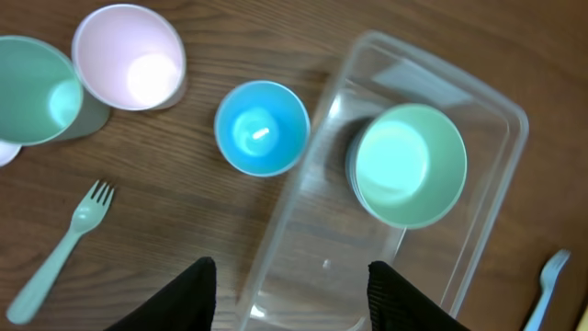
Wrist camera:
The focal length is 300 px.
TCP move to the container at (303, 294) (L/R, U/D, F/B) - right: 1.1 centimeters, down: 21.4 centimeters, forward: 17.5 centimeters
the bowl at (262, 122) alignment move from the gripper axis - left: 3.2 centimeters, down: 2.1 centimeters
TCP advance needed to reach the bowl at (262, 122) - 21.9 centimeters
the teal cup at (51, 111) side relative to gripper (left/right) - left
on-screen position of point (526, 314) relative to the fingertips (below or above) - below
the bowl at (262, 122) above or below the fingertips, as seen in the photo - above
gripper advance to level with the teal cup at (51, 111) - 20.3 centimeters
